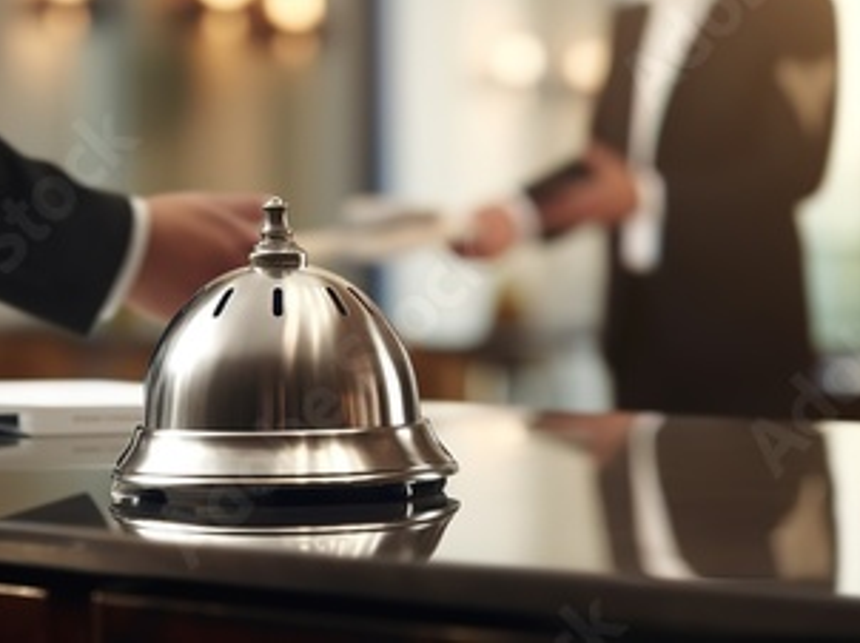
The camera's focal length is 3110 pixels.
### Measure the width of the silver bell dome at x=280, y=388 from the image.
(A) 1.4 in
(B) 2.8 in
(B) 2.8 in

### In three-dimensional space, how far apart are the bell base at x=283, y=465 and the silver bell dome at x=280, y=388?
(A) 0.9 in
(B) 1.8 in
(A) 0.9 in

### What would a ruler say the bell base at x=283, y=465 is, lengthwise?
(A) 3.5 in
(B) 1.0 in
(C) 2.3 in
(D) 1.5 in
(A) 3.5 in

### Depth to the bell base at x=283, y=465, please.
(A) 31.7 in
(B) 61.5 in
(A) 31.7 in

